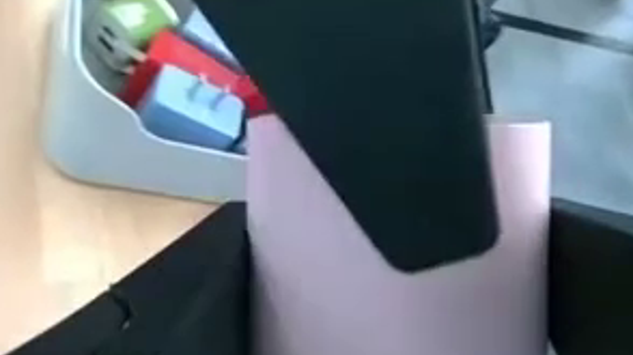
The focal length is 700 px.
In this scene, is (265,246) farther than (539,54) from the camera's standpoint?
No

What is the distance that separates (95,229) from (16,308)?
5.4cm

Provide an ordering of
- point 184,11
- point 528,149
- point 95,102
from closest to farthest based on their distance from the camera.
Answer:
point 528,149 < point 95,102 < point 184,11

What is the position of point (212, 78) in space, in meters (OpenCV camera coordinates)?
(-0.054, -0.052, 0.365)

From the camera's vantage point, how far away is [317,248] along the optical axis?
8.7cm

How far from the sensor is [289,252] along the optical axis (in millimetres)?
88

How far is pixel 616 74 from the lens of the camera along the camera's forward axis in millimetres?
2822

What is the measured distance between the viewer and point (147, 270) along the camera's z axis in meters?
0.081

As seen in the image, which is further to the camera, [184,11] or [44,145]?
[184,11]

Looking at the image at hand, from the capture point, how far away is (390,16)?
6.7 cm

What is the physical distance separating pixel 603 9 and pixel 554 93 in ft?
2.994

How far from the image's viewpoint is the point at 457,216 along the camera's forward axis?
0.245ft

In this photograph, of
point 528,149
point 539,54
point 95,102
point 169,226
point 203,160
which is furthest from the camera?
point 539,54

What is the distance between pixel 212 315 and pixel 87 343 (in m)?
0.018

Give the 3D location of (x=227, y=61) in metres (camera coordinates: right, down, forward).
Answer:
(-0.048, -0.063, 0.376)

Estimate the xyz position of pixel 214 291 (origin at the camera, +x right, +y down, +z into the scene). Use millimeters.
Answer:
(-11, 13, 80)

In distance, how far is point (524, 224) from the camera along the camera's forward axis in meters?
0.089

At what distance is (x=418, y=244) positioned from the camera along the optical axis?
0.078m

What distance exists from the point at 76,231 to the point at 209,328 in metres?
0.284

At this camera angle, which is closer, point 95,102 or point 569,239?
point 569,239

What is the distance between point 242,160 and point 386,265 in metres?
0.266

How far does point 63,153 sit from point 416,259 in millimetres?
294

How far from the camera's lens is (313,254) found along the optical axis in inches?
3.45
